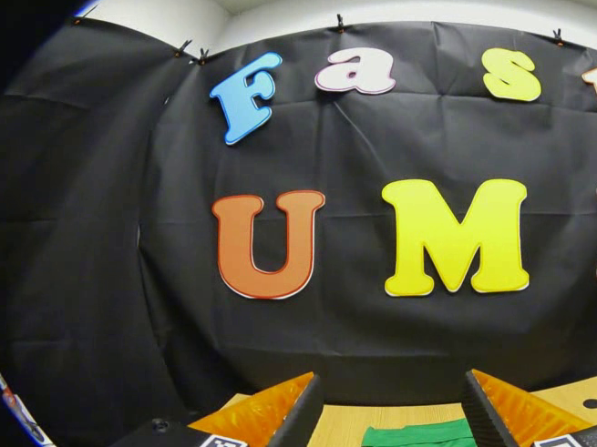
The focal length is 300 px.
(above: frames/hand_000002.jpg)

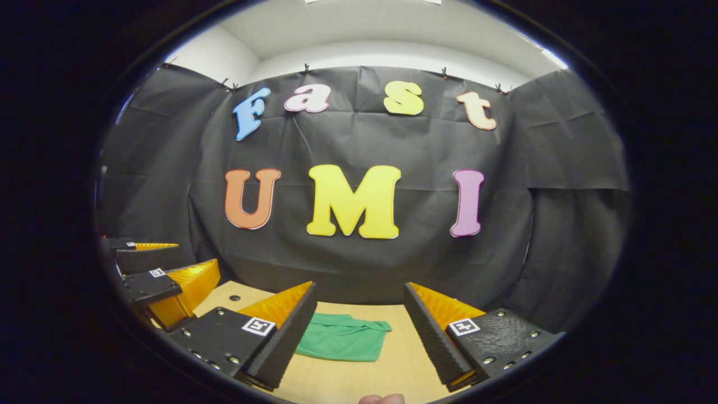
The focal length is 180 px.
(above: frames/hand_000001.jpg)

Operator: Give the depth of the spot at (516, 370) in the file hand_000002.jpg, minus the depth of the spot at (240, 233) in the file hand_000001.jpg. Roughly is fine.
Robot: -8 inches
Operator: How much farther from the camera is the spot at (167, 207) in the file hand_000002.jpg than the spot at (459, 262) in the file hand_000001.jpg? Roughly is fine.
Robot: 7 inches
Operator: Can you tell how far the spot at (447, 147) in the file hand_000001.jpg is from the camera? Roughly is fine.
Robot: 26 inches
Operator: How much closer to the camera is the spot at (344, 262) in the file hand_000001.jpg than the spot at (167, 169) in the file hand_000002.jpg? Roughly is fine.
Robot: 8 inches
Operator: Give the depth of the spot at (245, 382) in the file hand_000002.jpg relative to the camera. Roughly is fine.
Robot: 27 inches
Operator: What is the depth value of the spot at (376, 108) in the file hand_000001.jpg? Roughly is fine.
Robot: 27 inches
